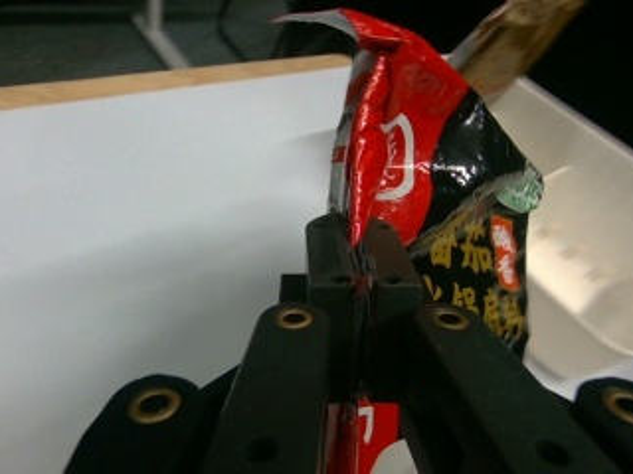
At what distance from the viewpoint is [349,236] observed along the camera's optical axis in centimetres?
10.2

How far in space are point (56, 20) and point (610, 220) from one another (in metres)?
1.84

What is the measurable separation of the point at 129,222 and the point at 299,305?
21.0 cm

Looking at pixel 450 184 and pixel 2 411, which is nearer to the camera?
pixel 450 184

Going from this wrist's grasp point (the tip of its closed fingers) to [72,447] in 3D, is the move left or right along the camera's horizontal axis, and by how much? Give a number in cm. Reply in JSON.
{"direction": "left", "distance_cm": 10.7}

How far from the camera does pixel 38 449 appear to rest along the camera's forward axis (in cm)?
16.8

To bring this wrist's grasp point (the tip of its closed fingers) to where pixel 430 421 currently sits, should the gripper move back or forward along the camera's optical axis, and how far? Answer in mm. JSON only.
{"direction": "back", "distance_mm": 39}

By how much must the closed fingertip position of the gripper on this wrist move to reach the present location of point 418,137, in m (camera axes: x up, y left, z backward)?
(0.037, -0.023, -0.015)

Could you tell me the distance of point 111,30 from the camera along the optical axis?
5.215ft

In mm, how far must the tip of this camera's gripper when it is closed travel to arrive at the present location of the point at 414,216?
30

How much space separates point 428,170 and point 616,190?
0.883 feet

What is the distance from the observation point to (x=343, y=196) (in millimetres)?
111

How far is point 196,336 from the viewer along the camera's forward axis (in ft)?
0.72

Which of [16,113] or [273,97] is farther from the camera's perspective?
[273,97]

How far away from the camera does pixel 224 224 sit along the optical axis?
276 mm

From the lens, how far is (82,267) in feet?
0.74

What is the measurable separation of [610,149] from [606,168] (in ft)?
0.05

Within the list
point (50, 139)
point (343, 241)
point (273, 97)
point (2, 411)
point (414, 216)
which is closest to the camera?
point (343, 241)

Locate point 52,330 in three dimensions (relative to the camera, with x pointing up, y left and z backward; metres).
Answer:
(-0.045, 0.125, -0.200)

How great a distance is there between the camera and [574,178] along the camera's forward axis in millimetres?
339

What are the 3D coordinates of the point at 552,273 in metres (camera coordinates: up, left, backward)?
(-0.029, -0.187, -0.343)

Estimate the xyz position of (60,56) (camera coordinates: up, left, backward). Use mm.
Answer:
(599, 848, -1392)

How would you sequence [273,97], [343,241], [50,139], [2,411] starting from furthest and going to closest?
[273,97] > [50,139] > [2,411] > [343,241]

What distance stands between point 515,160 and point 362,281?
10.0 cm

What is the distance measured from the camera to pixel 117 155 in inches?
11.38

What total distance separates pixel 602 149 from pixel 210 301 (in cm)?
30.1

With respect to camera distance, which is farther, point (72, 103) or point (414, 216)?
point (72, 103)
